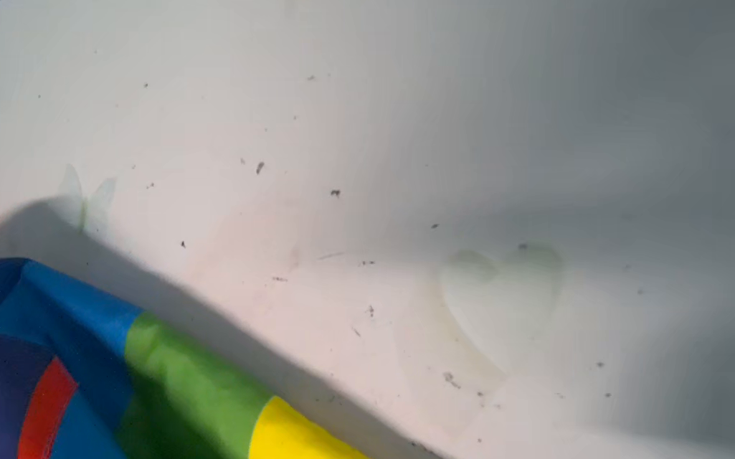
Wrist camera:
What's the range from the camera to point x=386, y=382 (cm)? 14.9 centimetres.
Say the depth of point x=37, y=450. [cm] 15.6 centimetres.
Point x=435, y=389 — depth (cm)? 14.2 centimetres.
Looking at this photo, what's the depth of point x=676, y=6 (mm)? 132 millimetres.
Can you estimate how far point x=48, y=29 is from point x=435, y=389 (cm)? 25.5 centimetres.
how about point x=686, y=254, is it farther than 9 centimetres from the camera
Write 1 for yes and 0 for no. 1
